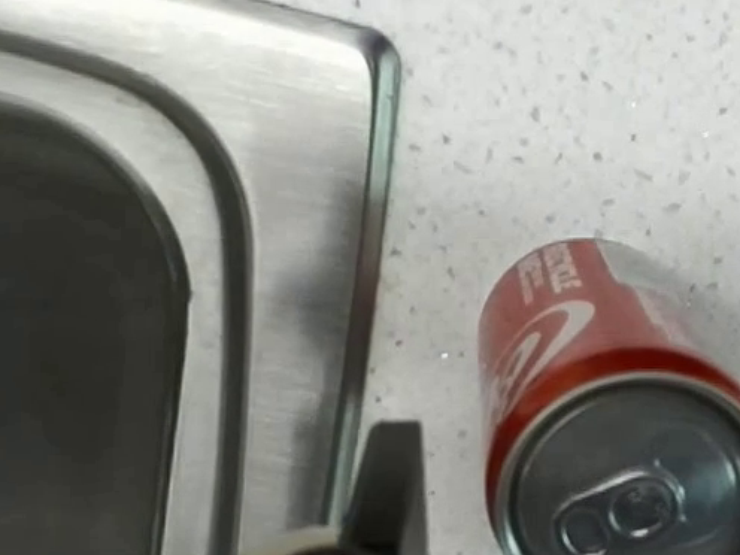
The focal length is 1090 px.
[request] In terms of depth, which comes first from the camera: point x=385, y=460 or point x=539, y=206?
[reply] point x=385, y=460
[request] I want to know how far point x=479, y=220 is from the camera.
[reply] approximately 30.4 cm
[request] Does the camera see point x=503, y=0 from a shorter distance than point x=46, y=393? True or false?
[reply] true
[request] I want to know how far point x=385, y=460 is from point x=46, y=393.
[reply] approximately 33.1 cm
